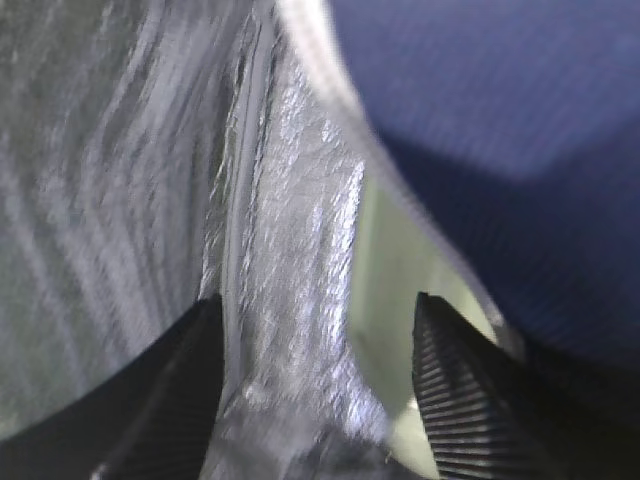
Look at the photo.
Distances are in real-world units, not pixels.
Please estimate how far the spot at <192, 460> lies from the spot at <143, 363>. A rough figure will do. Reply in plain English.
Measured point to point, the spot at <192, 460> and the spot at <143, 363> are 22 millimetres apart.
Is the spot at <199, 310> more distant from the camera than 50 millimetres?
yes
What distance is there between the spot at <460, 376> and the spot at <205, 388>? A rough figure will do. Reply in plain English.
The direct distance between the spot at <460, 376> and the spot at <205, 388> works out to 50 millimetres.
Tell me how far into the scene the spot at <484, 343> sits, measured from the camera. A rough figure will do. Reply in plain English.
The spot at <484, 343> is at a depth of 92 millimetres.
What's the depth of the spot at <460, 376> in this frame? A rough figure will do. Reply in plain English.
From where the picture was taken, the spot at <460, 376> is about 87 millimetres away.
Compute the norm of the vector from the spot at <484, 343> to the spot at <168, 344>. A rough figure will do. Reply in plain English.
Going straight from the spot at <484, 343> to the spot at <168, 344> covers 59 millimetres.
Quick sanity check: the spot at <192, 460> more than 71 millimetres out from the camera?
yes
